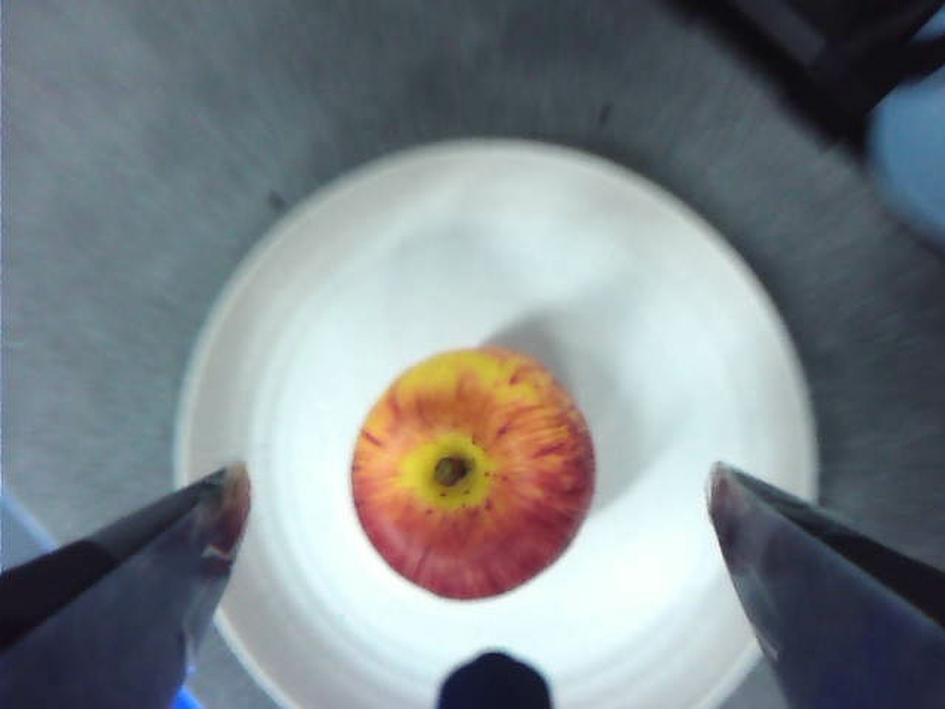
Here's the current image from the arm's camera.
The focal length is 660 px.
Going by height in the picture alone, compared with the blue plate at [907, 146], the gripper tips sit lower.
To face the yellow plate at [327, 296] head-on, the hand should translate 2.2 inches left and 0.2 inches up.
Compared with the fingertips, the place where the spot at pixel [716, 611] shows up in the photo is lower.
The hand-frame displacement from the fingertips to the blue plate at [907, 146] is 5.2 inches right, 2.2 inches up and 3.9 inches forward.
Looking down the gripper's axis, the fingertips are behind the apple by 1.2 inches.
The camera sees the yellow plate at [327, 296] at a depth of 9.5 inches.
